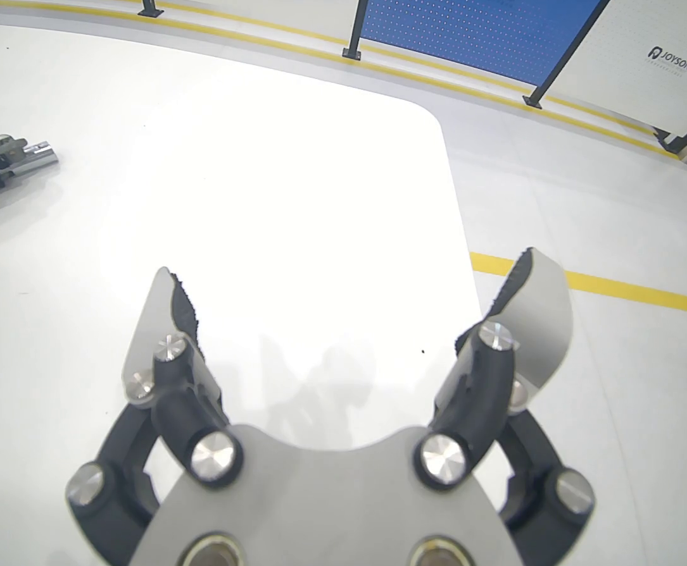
How much distance lies between the surface at 398,282 and the surface at 304,163, point to point? Give it in meters. Format: JSON
=> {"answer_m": 0.157}
Of the surface at 304,163 and the surface at 159,233, which has the smaller depth? Format: JSON
=> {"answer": "surface at 159,233"}
camera to the surface at 375,193 distance pls
Give it in meters. Format: JSON
=> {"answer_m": 0.303}
